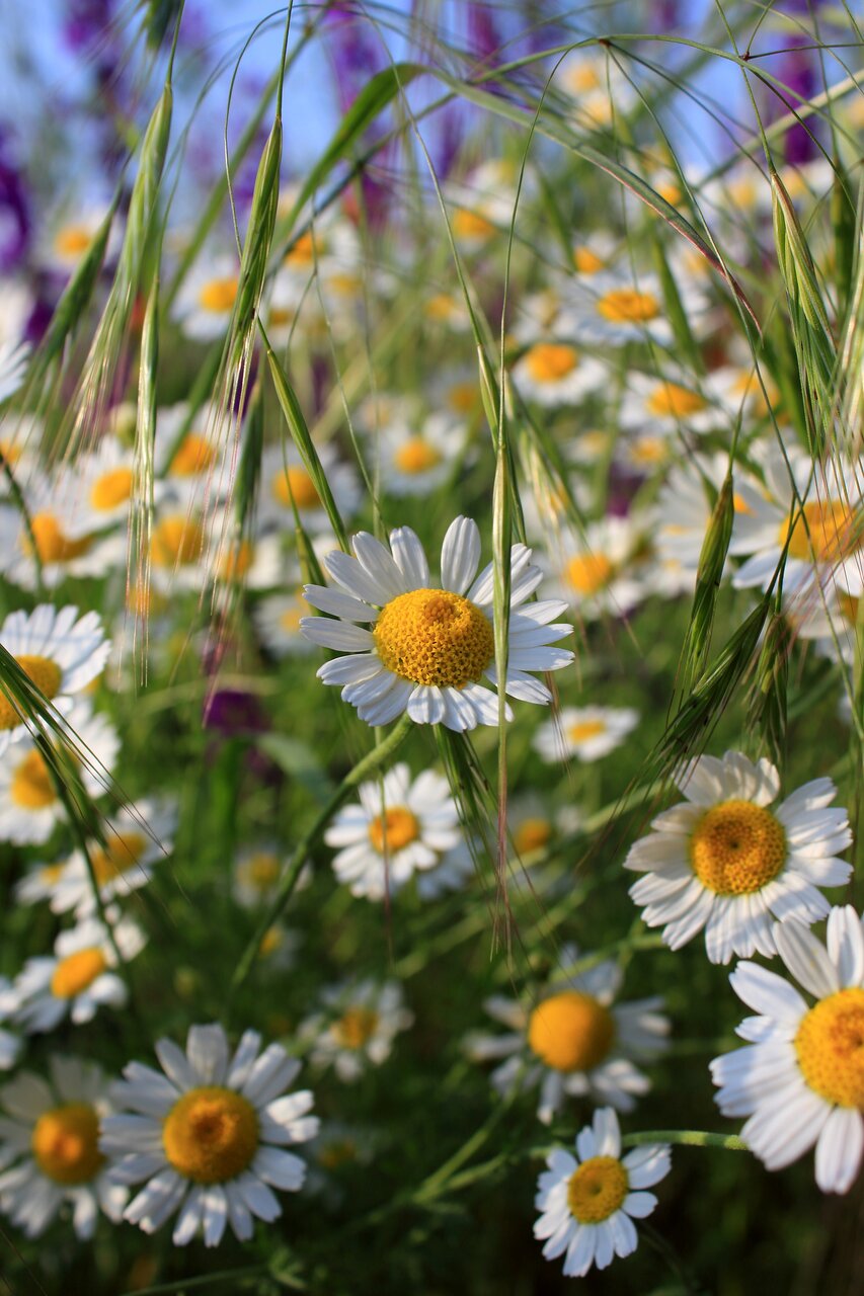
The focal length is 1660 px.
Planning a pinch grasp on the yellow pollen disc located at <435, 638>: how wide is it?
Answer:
The physical width of the yellow pollen disc located at <435, 638> comes out to 0.6 in.
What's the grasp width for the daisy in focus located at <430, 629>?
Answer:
The width across the daisy in focus located at <430, 629> works out to 1.3 in.
